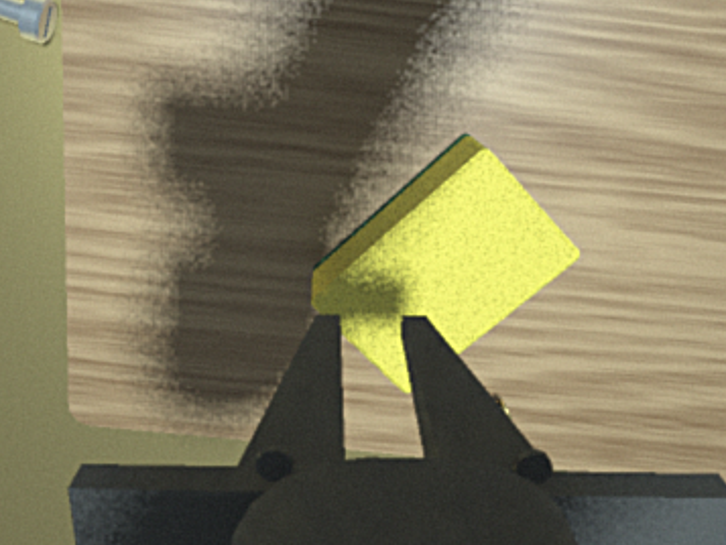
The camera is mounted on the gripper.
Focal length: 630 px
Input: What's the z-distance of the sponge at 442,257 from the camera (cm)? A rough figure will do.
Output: 26
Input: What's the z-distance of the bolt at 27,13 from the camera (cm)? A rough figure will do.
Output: 24
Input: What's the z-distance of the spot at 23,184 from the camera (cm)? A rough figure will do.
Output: 28
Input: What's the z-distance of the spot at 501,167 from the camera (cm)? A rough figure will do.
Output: 25
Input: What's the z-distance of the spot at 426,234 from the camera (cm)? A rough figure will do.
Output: 26
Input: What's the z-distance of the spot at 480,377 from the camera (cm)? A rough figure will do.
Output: 33
